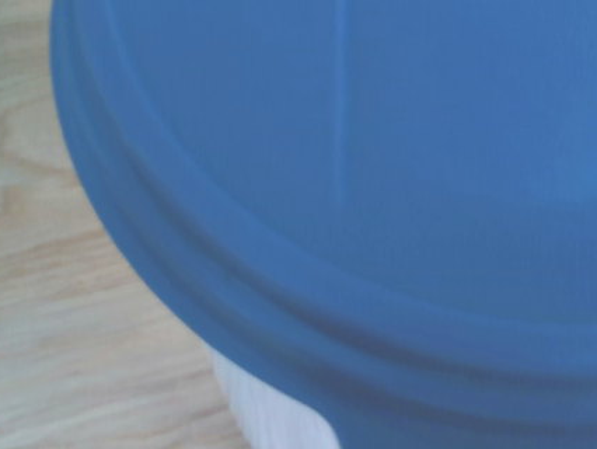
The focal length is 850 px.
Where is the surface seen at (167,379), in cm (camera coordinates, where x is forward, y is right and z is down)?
(29.9, -4.6, 5.4)

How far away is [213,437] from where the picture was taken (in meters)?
0.292

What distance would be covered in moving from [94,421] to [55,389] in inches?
0.71

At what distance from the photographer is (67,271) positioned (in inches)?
12.35

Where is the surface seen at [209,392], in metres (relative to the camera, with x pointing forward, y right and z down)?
(0.298, -0.031, 0.058)

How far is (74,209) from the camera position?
32.4 centimetres

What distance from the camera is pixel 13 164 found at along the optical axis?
331 mm

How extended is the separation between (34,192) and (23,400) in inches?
3.10

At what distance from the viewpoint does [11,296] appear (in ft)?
1.015

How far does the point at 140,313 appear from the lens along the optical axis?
12.13 inches

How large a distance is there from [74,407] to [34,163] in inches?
3.83

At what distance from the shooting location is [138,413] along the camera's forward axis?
29.4 cm

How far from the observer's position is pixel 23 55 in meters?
0.351

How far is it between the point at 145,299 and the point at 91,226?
36mm
